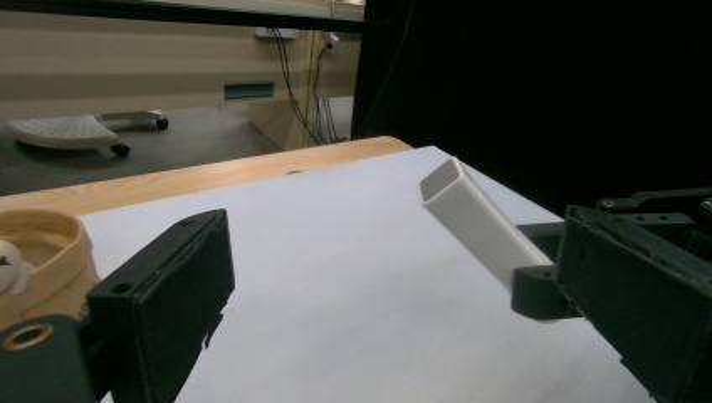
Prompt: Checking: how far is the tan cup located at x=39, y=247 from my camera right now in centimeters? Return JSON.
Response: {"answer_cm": 23}

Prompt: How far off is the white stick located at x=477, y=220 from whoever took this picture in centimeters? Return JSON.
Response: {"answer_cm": 15}

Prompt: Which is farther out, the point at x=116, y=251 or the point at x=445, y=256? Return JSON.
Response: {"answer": "point at x=445, y=256"}

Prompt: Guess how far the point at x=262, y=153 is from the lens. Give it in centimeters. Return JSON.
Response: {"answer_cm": 181}

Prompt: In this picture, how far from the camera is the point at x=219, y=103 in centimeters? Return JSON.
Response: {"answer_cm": 143}

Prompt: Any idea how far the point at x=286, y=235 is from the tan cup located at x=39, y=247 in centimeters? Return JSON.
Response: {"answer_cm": 19}

